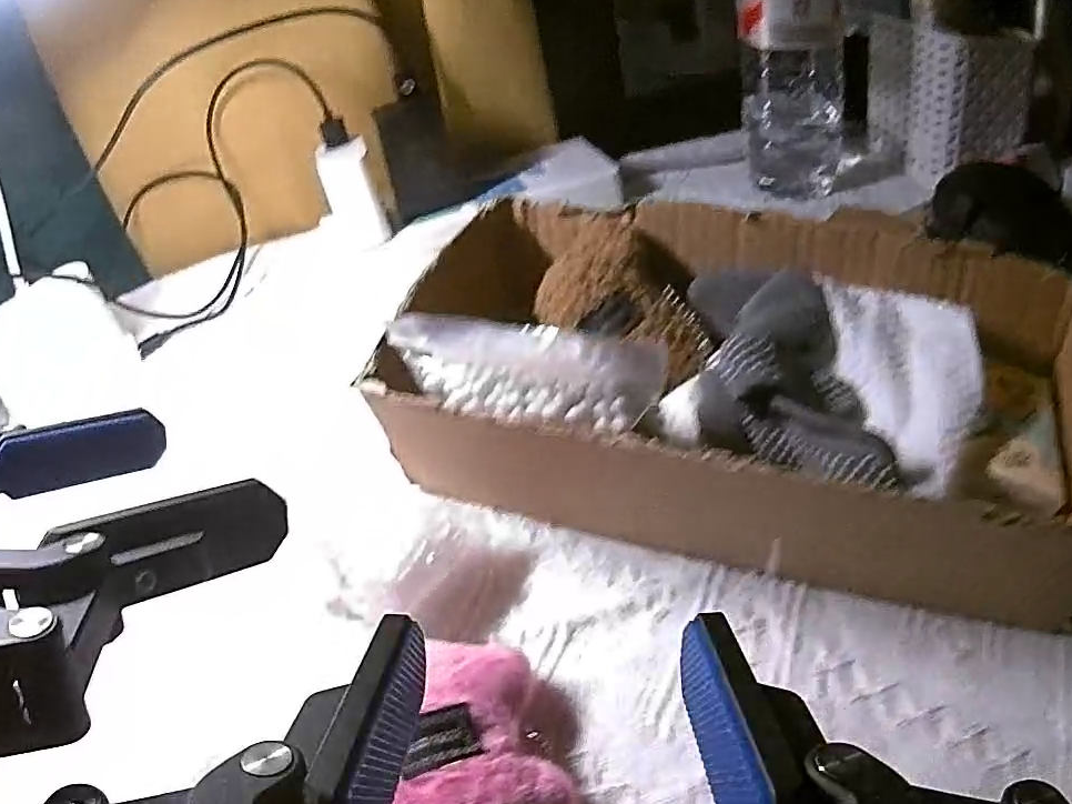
### Is the plastic bag at (x=478, y=368) too broad to fit between fingers with a 0.01 m opening?
Yes.

### To get to the cardboard box at (x=971, y=558), which way along the depth axis does the brown plush move, closer to the camera or farther from it?
Closer.

### In image coordinates, must the plastic bag at (x=478, y=368) move up or down to reach the cardboard box at (x=971, y=558)?
Down.

